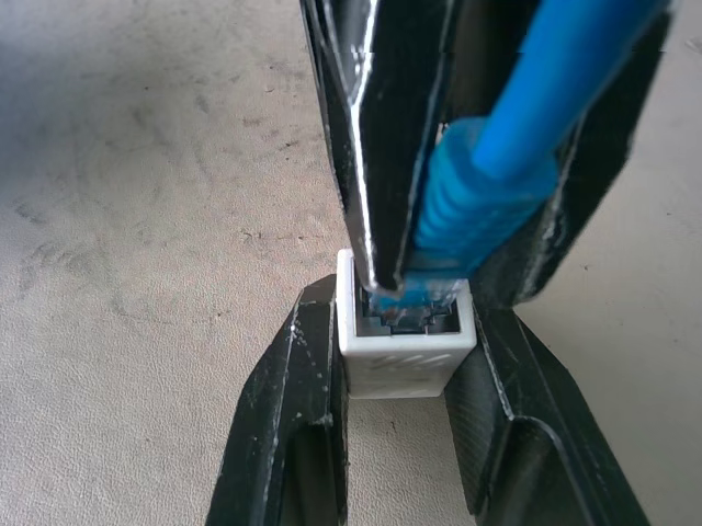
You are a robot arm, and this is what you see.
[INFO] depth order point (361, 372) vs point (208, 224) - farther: Point (208, 224).
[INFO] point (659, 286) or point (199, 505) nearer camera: Point (199, 505).
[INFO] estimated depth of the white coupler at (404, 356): 7.4 cm.
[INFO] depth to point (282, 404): 6.4 cm.
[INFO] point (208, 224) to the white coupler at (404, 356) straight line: 7.1 cm.
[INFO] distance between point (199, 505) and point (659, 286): 11.9 cm.
